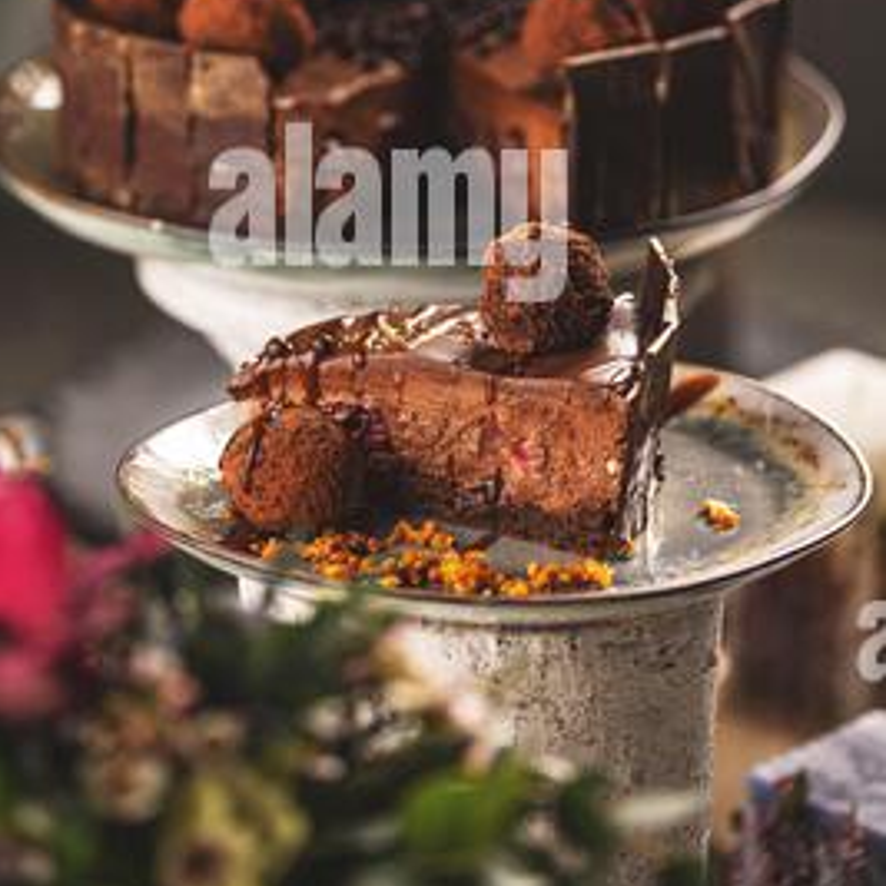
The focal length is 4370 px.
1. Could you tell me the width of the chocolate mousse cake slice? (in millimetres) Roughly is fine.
Probably around 65 millimetres.
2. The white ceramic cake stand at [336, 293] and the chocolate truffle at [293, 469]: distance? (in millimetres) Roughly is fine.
215 millimetres or so.
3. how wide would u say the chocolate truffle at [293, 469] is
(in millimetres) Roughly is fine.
It's about 30 millimetres across.
